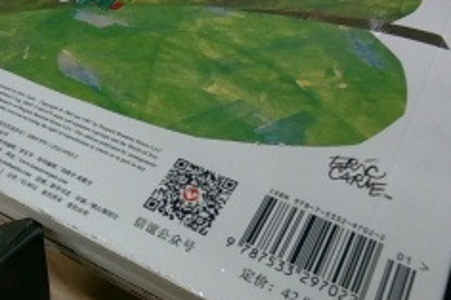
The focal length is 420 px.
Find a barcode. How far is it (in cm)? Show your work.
Position in the image: (329, 251)
Edge pixels: (254, 215), (371, 272)
Size in pixels = √((371 − 254)² + (272 − 215)²) = 130 px
True size ≈ 2.2 cm
Distance from the camera = focal length × true size / size in pixels = 420 × 2.2 / 130 = 7.1 cm
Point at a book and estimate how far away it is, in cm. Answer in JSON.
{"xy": [228, 125], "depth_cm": 8.7}
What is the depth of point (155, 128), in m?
0.088
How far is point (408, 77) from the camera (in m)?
0.092
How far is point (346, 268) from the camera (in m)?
0.070
